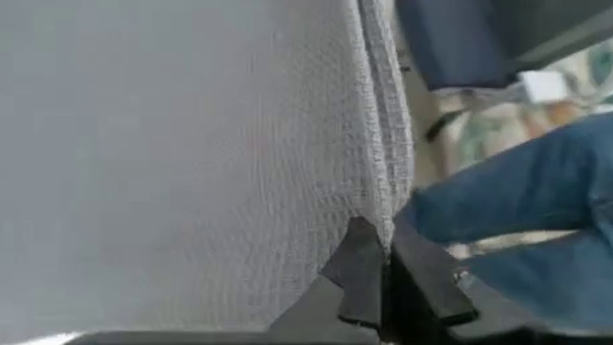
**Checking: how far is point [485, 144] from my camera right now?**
~1.74 metres

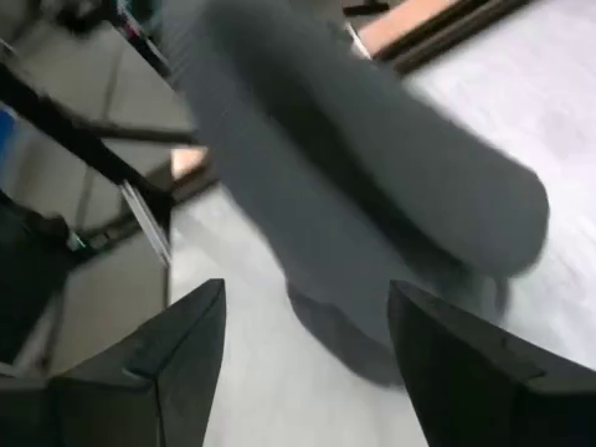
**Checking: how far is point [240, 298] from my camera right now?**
~0.56 metres

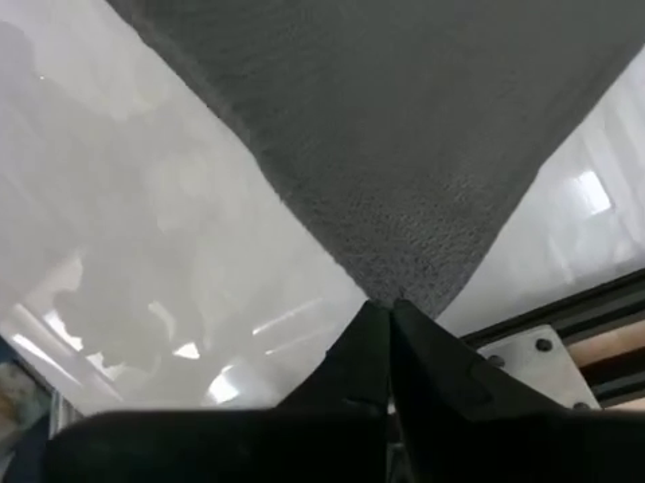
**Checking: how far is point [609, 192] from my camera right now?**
~0.23 metres

